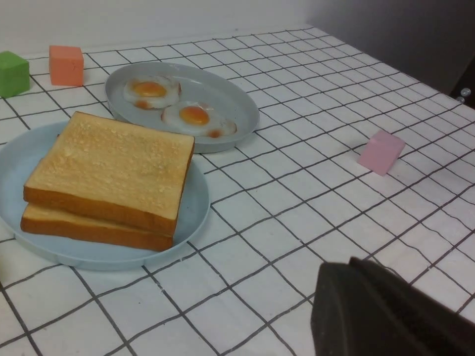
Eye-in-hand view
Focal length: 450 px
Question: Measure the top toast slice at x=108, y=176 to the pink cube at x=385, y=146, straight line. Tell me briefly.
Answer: Roughly 13.6 inches.

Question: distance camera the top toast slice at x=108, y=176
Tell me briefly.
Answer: I'd estimate 14.2 inches.

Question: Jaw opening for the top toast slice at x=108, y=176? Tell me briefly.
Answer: About 4.5 inches across.

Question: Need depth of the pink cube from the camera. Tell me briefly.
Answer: Approximately 20.7 inches.

